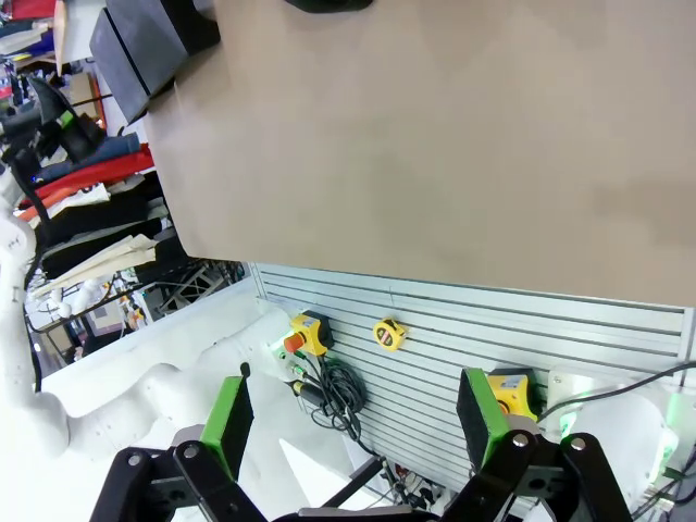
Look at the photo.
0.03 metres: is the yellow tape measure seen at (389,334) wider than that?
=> yes
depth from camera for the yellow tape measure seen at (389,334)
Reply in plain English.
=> The camera sees the yellow tape measure seen at (389,334) at a depth of 0.708 metres.
